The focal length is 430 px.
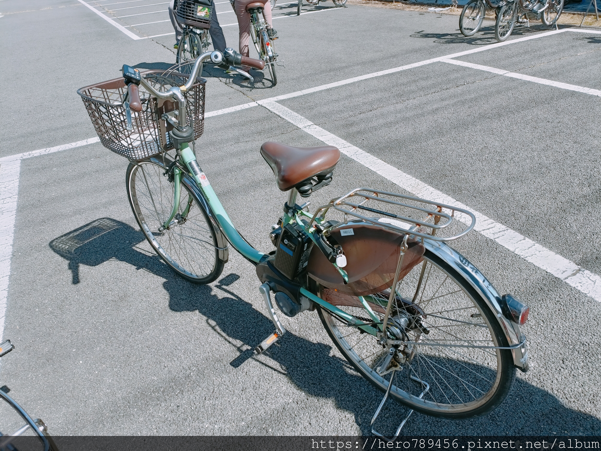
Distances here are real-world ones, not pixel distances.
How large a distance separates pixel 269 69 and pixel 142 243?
14.5ft

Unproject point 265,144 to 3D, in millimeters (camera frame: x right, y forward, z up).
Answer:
(-184, 2287, 429)

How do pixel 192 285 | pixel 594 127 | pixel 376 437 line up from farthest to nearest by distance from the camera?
pixel 594 127
pixel 192 285
pixel 376 437

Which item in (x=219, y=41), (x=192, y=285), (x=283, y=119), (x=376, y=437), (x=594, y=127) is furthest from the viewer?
(x=219, y=41)

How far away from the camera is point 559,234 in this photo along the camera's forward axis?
3.31 m

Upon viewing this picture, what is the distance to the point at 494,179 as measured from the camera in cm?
406

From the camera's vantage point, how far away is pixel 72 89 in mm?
7430

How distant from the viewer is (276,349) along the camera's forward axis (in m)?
2.66

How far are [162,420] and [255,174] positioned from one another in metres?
2.78

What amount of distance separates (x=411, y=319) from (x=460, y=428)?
2.01 ft

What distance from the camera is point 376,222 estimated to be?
1.84 m

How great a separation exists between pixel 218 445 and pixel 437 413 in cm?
111

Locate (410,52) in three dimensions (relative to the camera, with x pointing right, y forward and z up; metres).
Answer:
(2.04, 7.98, 3.20)

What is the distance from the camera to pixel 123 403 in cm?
240

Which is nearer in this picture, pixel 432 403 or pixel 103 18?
pixel 432 403

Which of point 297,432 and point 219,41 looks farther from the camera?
point 219,41

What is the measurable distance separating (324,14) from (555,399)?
1215cm

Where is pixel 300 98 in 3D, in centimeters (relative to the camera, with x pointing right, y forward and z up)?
(0, 636, 188)

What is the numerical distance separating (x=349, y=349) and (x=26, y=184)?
411 centimetres

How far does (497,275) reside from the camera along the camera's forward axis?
9.85 feet

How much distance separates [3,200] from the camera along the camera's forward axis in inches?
174

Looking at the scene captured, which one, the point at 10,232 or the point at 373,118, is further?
the point at 373,118

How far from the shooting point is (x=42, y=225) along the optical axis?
13.1 ft
